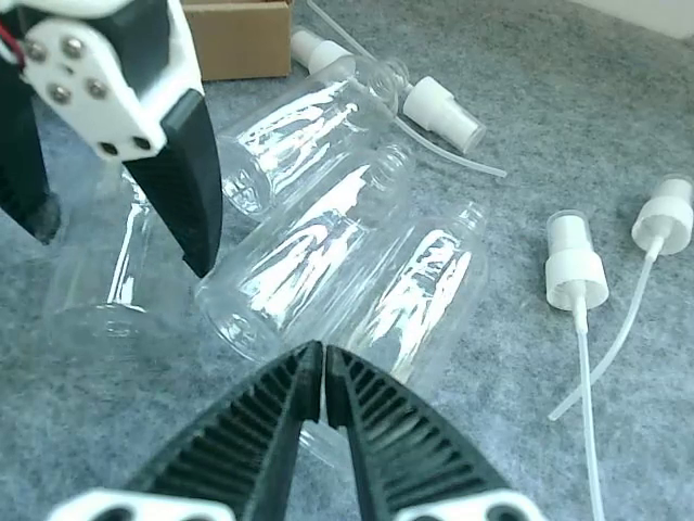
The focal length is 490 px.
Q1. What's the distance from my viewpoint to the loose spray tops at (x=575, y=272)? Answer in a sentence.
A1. In this image, the depth of the loose spray tops at (x=575, y=272) is roughly 19.5 centimeters.

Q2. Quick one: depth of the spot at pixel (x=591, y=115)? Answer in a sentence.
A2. Looking through the camera, the spot at pixel (x=591, y=115) is about 28.5 centimeters away.

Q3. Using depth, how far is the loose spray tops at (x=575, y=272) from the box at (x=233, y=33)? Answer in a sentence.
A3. The segment joining the loose spray tops at (x=575, y=272) and the box at (x=233, y=33) has a length of 19.3 centimeters.

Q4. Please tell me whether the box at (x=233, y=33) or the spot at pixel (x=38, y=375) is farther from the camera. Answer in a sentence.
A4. Of the box at (x=233, y=33) and the spot at pixel (x=38, y=375), the more distant from the viewpoint is the box at (x=233, y=33).

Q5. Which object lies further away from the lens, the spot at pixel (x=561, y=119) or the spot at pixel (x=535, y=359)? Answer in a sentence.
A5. Checking the spot at pixel (x=561, y=119) against the spot at pixel (x=535, y=359), the farther from the camera turns out to be the spot at pixel (x=561, y=119).

